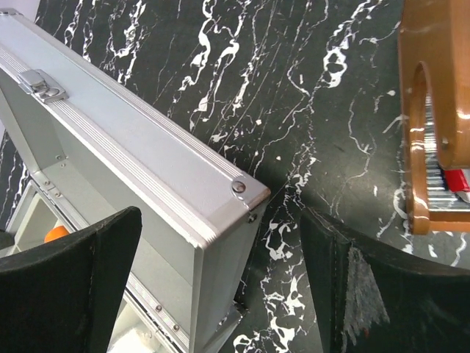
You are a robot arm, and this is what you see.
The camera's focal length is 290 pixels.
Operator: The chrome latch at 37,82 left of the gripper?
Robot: Yes.
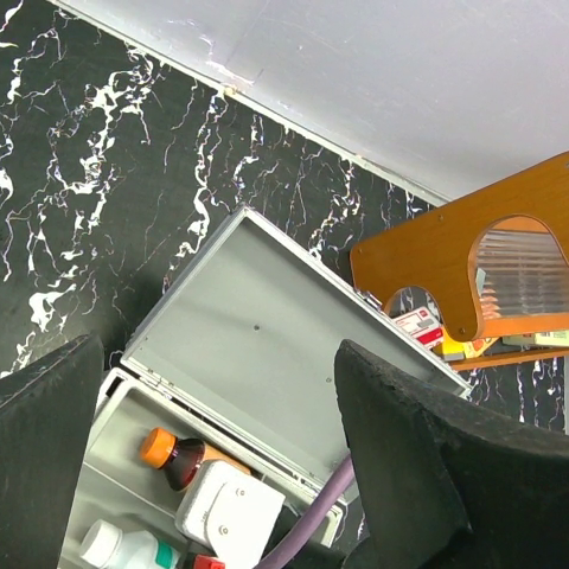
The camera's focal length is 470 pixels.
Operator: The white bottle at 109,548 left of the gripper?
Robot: Yes.
